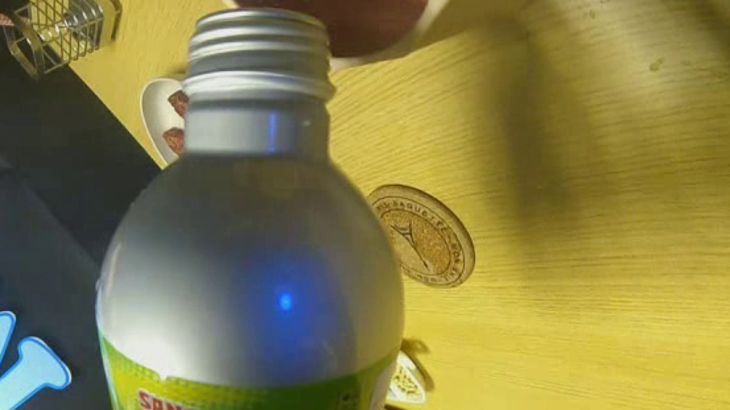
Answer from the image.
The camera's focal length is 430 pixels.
depth from camera for the bottle seen at x=251, y=305
[centimeters]
Looks like 6.4 centimeters.
Range to the surface at x=111, y=38, in centimeters?
Depth: 43.2 centimeters.
Check whether the distance from the camera to the round coaster seen at x=423, y=235 is below 90 centimeters. True or false?
true
what is distance between the round coaster seen at x=423, y=235 and the bottle seen at x=251, y=305
[centimeters]
Straight line: 30.1 centimeters.
Camera distance of the surface at x=205, y=218, in centimeters?
Somewhere near 6.9 centimeters.
